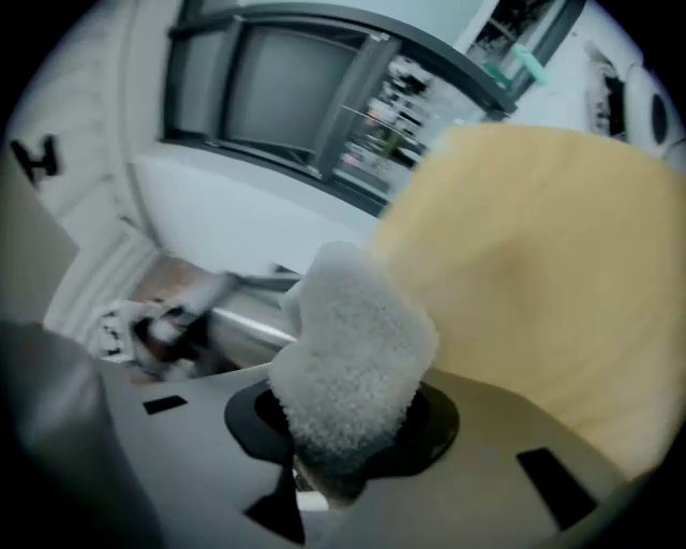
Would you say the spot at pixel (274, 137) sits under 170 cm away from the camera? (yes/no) yes
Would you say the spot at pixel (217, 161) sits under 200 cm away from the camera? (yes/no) yes
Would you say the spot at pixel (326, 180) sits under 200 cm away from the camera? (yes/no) yes
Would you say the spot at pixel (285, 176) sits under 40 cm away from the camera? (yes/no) no
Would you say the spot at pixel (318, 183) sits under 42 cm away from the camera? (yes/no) no
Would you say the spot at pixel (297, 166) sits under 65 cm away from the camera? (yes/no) no
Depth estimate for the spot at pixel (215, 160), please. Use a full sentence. In camera coordinates, the spot at pixel (215, 160) has a depth of 67.3 cm.
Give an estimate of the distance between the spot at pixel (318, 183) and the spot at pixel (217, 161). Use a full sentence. The spot at pixel (318, 183) and the spot at pixel (217, 161) sit about 62.9 cm from each other.
